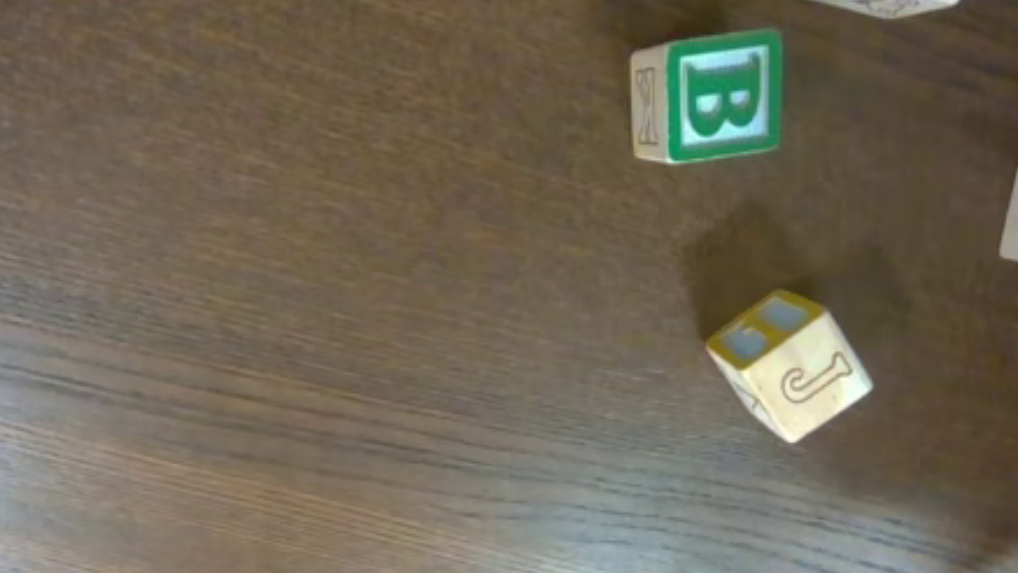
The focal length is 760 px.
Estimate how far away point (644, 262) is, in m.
0.238
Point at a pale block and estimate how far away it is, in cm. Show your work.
Pixel: (786, 357)
Edge pixels: (752, 308), (827, 421)
Size in the image = sqrt((827 - 752)^2 + (421 - 308)^2) = 136 px
True size: about 4.0 cm
Distance = focal length * true size / size in the image = 760 * 4.0 / 136 = 22.4 cm
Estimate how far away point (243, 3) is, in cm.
20.9
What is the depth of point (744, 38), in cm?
18.8
